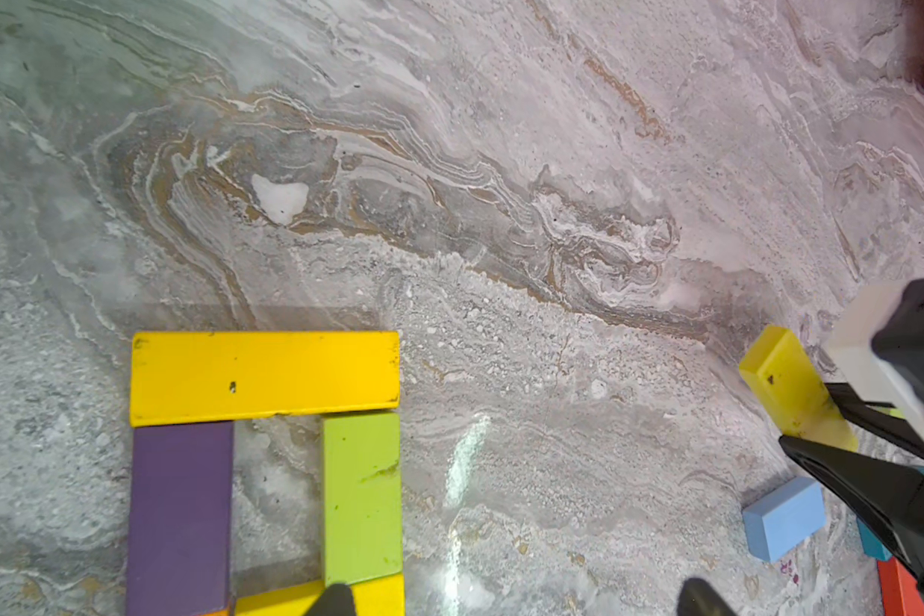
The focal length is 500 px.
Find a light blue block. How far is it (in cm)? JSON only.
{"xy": [785, 515], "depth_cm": 31.6}
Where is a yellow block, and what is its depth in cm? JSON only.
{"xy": [198, 375], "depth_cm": 17.5}
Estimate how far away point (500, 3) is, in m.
0.263
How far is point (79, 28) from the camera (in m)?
0.179
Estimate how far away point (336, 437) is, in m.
0.196
